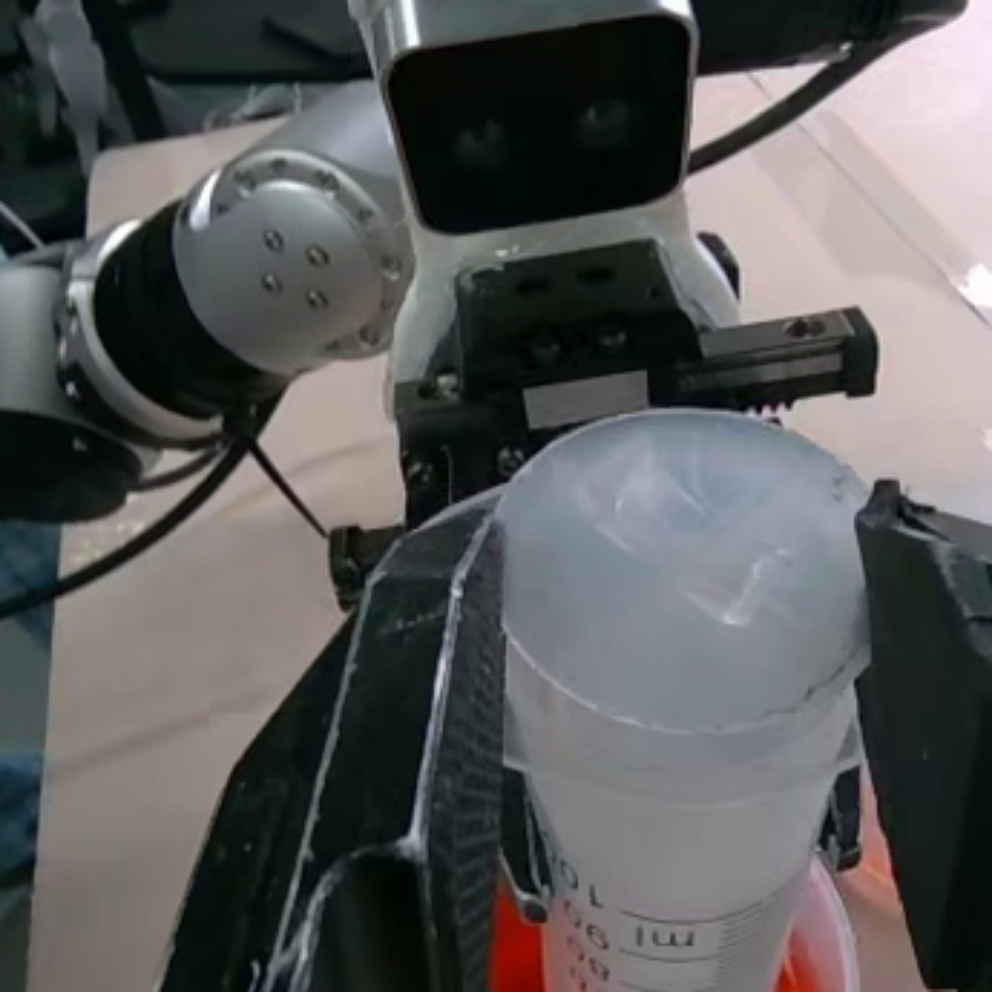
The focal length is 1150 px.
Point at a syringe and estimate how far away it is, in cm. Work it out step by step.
Location: (682, 613)
Opposite edges: (528, 774), (844, 766)
Size in pixels = sqrt((844 - 528)^2 + (774 - 766)^2) = 316 px
True size: about 3.1 cm
Distance from the camera = focal length * true size / size in pixels = 1150 * 3.1 / 316 = 11.3 cm
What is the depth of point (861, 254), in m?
0.50
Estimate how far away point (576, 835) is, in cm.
11.7
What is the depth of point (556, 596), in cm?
10.9
